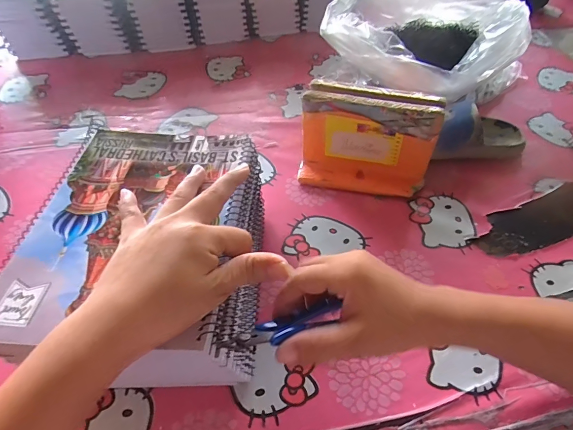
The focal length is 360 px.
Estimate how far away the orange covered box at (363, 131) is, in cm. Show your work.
Edge pixels: (302, 101), (444, 121)
Physical size ≈ 17.5 cm
Apparent size = √((444 − 302)² + (121 − 101)²) = 143 px
Distance from the camera = focal length × physical size / apparent size = 360 × 17.5 / 143 = 44.1 cm
